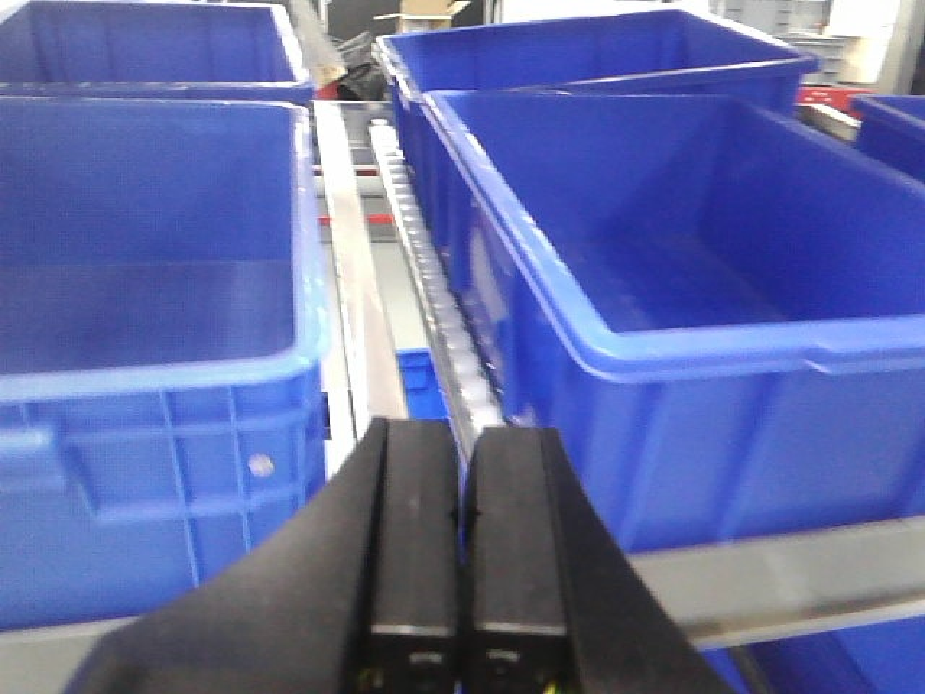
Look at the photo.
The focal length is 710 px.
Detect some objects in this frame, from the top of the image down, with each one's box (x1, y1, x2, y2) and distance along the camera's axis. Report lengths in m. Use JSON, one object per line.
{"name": "blue plastic bin", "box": [0, 0, 314, 104], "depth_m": 1.059}
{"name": "blue plastic bin", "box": [379, 9, 818, 227], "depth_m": 1.105}
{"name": "blue plastic bin", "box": [426, 93, 925, 551], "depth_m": 0.713}
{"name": "blue plastic bin", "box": [853, 95, 925, 182], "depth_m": 0.678}
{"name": "blue plastic bin", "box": [0, 97, 327, 629], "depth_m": 0.610}

